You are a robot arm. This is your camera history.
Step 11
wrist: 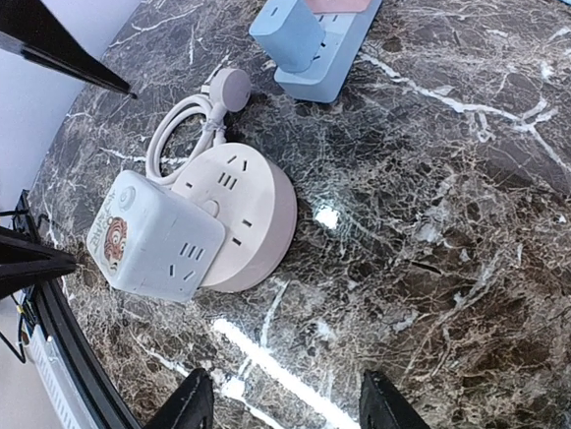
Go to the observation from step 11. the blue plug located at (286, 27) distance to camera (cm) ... 19
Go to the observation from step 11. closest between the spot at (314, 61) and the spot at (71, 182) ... spot at (314, 61)
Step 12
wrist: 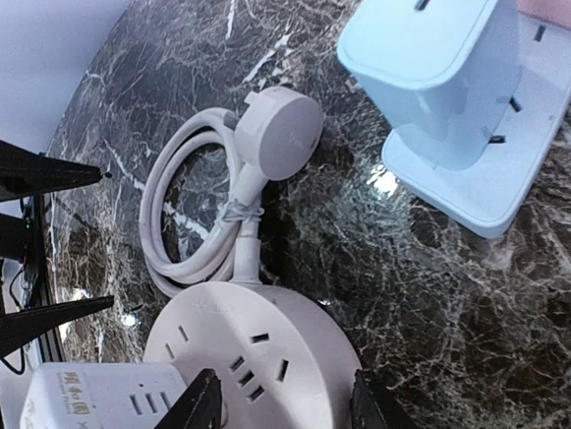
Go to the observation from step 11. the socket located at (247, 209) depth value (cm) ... 20
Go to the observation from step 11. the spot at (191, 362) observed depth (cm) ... 23
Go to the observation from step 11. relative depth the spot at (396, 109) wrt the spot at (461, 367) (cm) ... 6
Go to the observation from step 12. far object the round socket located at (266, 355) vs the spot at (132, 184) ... spot at (132, 184)
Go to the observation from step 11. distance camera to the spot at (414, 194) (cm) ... 19
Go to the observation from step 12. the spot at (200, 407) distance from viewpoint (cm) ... 7
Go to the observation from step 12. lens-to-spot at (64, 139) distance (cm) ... 41
